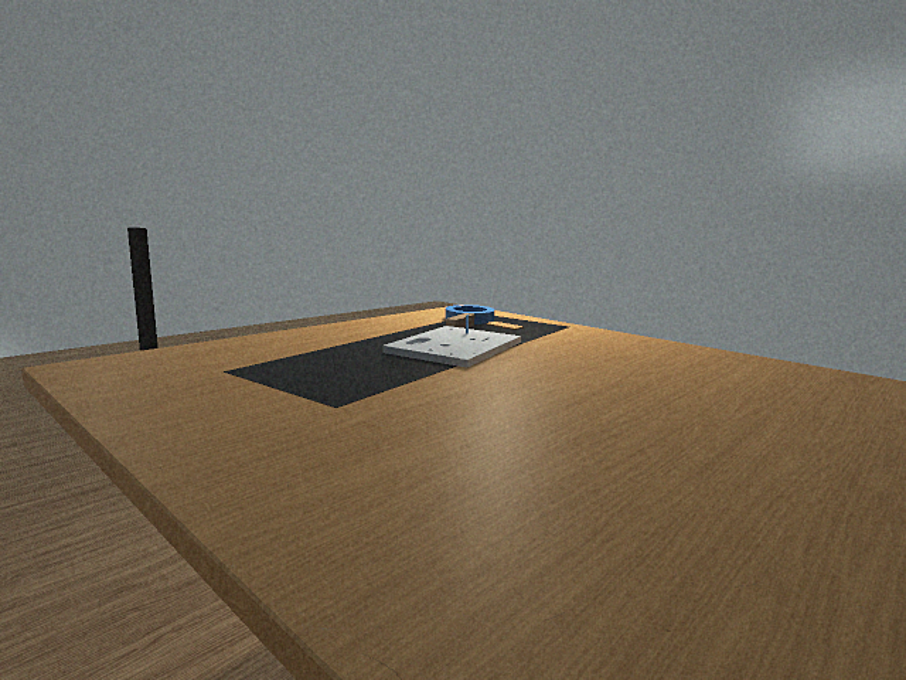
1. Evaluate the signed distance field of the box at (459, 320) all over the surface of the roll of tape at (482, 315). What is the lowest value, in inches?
0.4
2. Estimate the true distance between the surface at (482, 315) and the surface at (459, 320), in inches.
3.8
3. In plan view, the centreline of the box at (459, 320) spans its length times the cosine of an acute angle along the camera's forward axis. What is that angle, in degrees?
29
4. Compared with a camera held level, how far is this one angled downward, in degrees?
13
